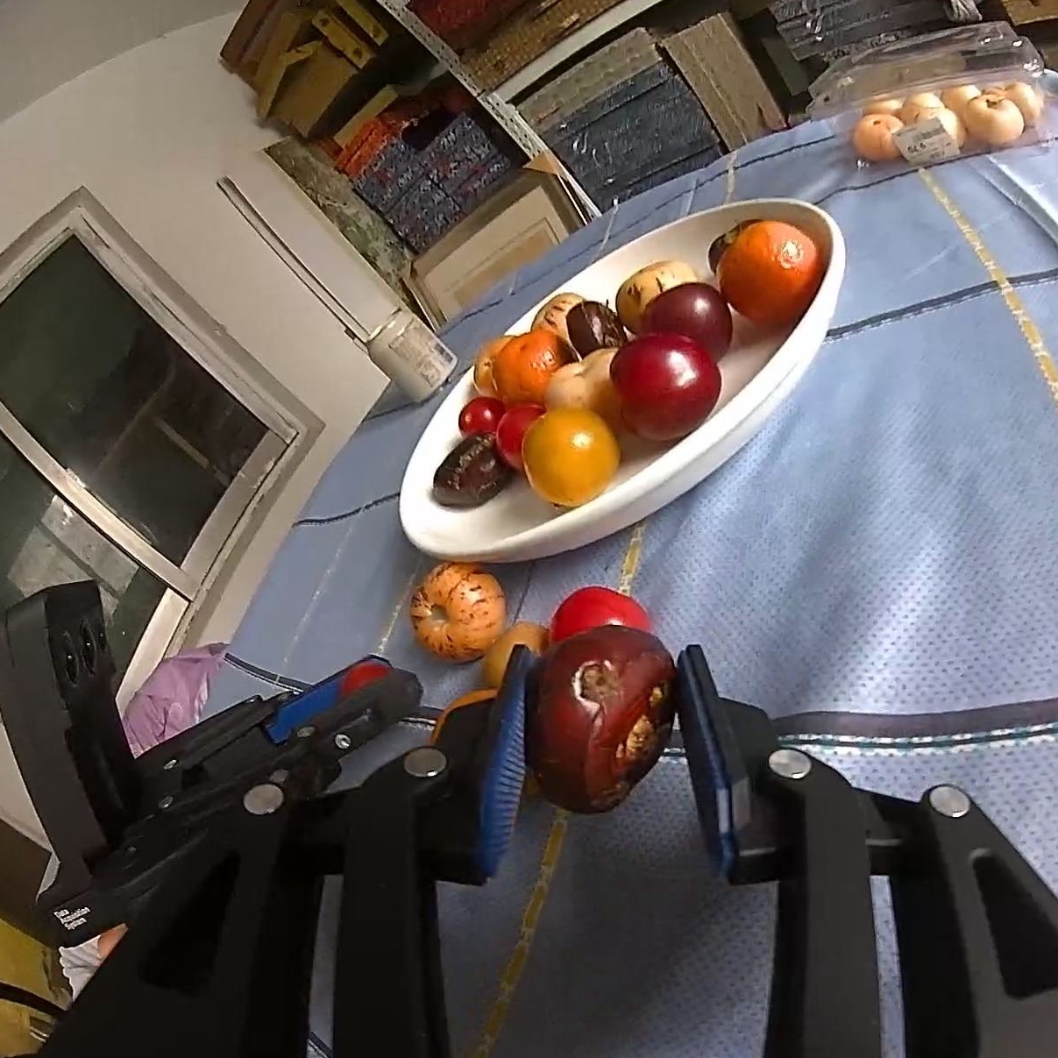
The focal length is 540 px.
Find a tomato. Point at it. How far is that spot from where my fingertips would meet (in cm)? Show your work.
Where the fingertips would meet: pixel (609, 677), depth ≈ 12.9 cm
Tomato: pixel (595, 607), depth ≈ 15.5 cm
Forward = object depth - fingertip depth = 15.5 - 12.9 = 2.6 cm
Right of the fingertips ≈ -0.4 cm
Down from the fingertips ≈ -1.4 cm
Distance = √(forward² + right² + down²) = √(2.6² + (-0.4)² + (-1.4)²) = 3.0 cm
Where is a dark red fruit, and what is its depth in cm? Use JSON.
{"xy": [688, 309], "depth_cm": 20.2}
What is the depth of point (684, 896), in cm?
10.8
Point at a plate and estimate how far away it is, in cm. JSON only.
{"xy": [668, 468], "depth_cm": 15.3}
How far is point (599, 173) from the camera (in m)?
1.177
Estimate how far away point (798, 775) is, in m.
0.075
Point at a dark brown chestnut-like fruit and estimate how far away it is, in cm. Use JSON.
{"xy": [600, 717], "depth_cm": 10.2}
